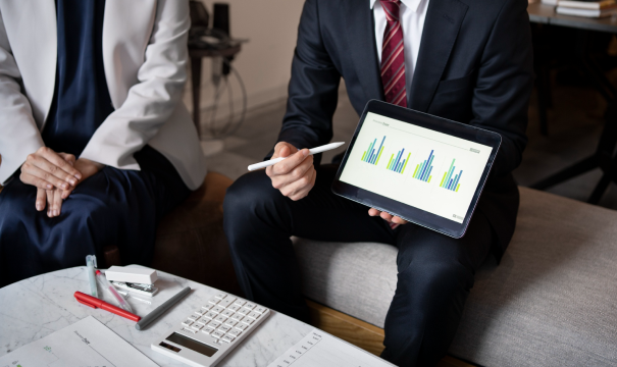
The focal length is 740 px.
Before I go further, how long is the white marker at 310,153, in meters?

0.16 m.

Check whether the width of the tablet at 416,167 is under 0.54 m.

Yes.

Give the true size of the red pen at 104,306 along its longest axis. Report lengths in meters.

0.11 m.

